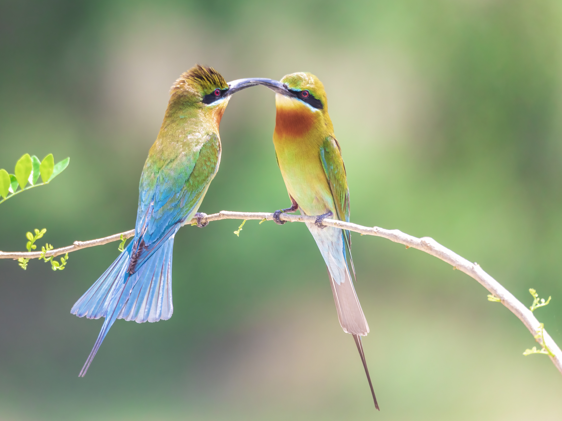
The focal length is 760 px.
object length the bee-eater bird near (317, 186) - 0.272 m
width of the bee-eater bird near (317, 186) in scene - 0.060 m
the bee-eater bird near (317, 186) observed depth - 0.617 m
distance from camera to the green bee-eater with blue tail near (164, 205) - 0.547 m
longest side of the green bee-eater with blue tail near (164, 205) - 0.242 m
